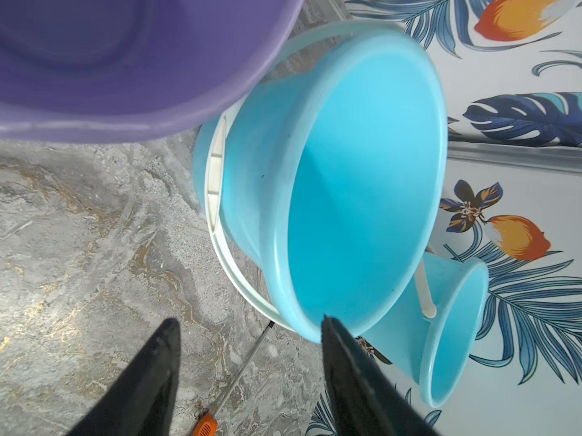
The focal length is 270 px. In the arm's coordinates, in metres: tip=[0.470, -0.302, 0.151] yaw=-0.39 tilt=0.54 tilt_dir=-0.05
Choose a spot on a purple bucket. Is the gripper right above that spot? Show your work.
Purple bucket: pixel (74, 48)
Going straight down, the gripper lands at: (152, 183)
Gap right in the picture ≈ -0.047 m
Gap up in the picture ≈ 0.112 m
Picture right, in the arm's axes = (cos(yaw), sin(yaw)) = (cos(-0.39), sin(-0.39)) = (0.925, -0.380)
Picture up, in the arm's axes = (-sin(yaw), cos(yaw)) = (0.380, 0.925)
Move = gap right · picture right + gap up · picture up = -0.047 · (0.925, -0.380) + 0.112 · (0.380, 0.925) = (-0.001, 0.121) m
Goal = tip + move = (0.470, -0.302) + (-0.001, 0.121) = (0.469, -0.181) m
Distance to move = √((-0.001)² + 0.121²) = 0.121 m
Lined up (within 0.02 m)? 0.121 ≥ 0.02, so no
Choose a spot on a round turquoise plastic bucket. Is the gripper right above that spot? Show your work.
Round turquoise plastic bucket: pixel (335, 161)
Going straight down, the gripper lands at: (152, 183)
Gap right in the picture ≈ 0.198 m
Gap up in the picture ≈ 0.008 m
Picture right, in the arm's axes = (cos(yaw), sin(yaw)) = (cos(-0.39), sin(-0.39)) = (0.925, -0.380)
Picture up, in the arm's axes = (-sin(yaw), cos(yaw)) = (0.380, 0.925)
Move = gap right · picture right + gap up · picture up = 0.198 · (0.925, -0.380) + 0.008 · (0.380, 0.925) = (0.186, -0.068) m
Goal = tip + move = (0.470, -0.302) + (0.186, -0.068) = (0.656, -0.370) m
Distance to move = √(0.186² + (-0.068)²) = 0.198 m
Lined up (within 0.02 m)? 0.198 ≥ 0.02, so no
